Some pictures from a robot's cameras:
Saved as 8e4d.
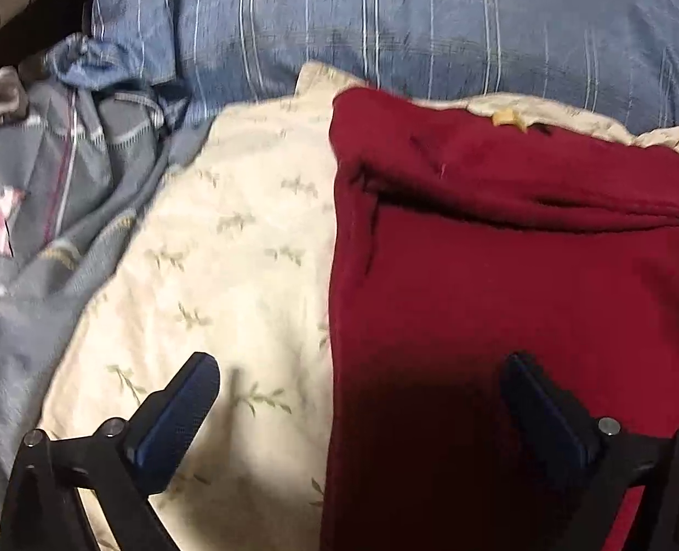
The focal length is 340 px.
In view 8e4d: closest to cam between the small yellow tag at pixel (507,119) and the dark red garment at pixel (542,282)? The dark red garment.
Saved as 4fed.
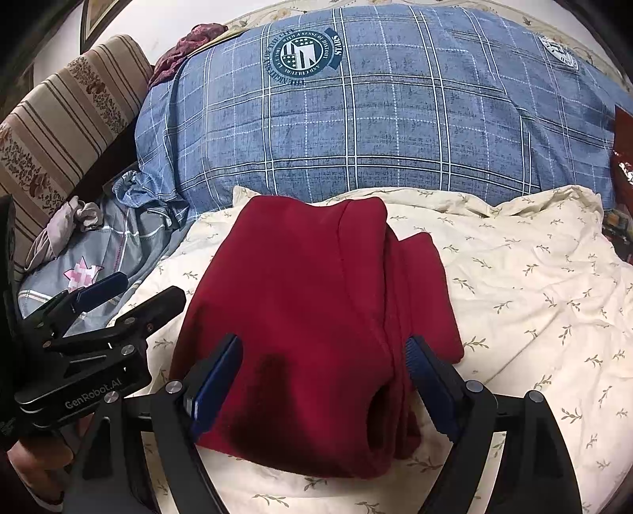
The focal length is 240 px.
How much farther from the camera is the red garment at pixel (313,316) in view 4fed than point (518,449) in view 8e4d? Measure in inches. 2.5 in.
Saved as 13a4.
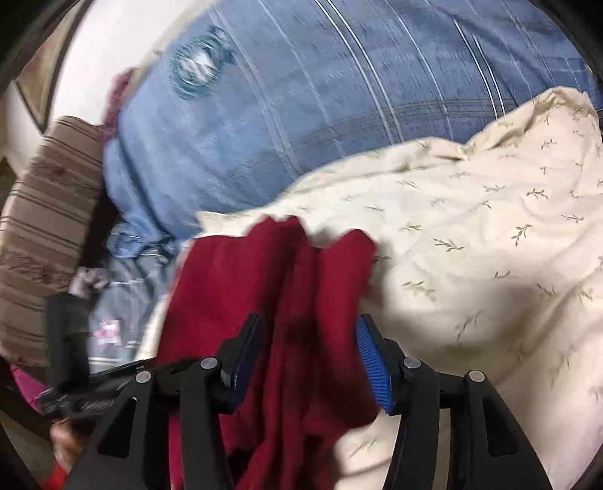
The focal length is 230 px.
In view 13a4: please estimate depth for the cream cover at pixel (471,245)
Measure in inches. 6.1 in.
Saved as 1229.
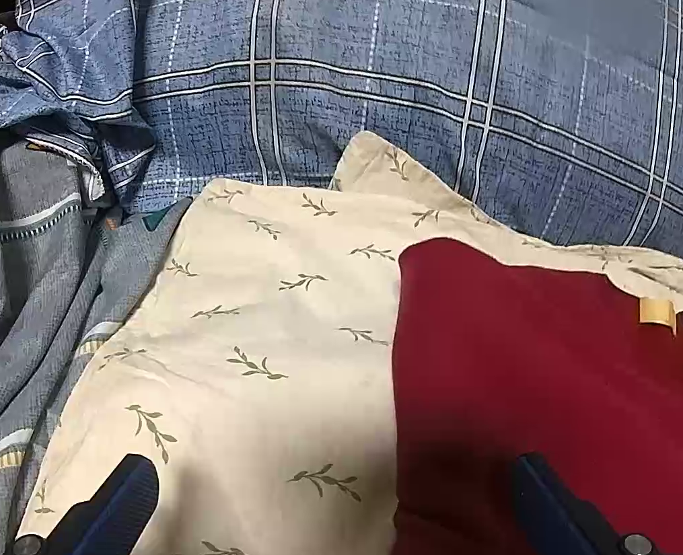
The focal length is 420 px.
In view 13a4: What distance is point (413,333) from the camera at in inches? 5.6 in.
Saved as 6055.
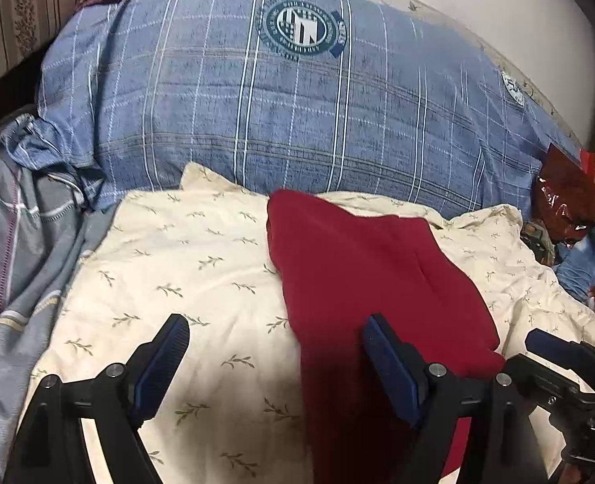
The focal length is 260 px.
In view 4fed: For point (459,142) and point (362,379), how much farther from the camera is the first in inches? 7.5 in.
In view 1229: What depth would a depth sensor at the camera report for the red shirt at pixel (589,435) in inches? 5.0 in.
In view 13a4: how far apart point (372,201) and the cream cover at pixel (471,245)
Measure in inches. 5.2 in.
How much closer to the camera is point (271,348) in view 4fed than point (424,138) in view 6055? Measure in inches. 10.6 in.
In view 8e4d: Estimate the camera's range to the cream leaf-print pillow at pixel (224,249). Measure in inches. 7.1 in.
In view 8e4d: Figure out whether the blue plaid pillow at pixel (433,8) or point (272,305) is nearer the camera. Point (272,305).
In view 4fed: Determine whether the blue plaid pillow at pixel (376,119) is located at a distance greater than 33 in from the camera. Nope.
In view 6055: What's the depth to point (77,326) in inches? 6.0 in.
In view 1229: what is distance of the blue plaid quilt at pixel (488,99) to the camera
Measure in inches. 10.2 in.
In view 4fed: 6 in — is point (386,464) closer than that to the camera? Yep.
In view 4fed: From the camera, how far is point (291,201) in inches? 11.0 in.
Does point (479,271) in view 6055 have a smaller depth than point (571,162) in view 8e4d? Nope.
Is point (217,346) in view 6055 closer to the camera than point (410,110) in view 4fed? Yep.
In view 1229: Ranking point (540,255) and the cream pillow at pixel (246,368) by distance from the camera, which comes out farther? Point (540,255).
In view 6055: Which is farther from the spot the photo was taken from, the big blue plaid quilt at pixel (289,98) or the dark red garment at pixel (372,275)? The big blue plaid quilt.
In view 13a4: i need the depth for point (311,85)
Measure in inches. 10.1 in.
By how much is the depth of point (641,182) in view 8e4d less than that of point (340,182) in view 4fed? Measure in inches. 8.6 in.
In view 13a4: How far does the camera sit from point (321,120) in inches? 11.0 in.
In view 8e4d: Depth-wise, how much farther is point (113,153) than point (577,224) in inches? 5.1 in.
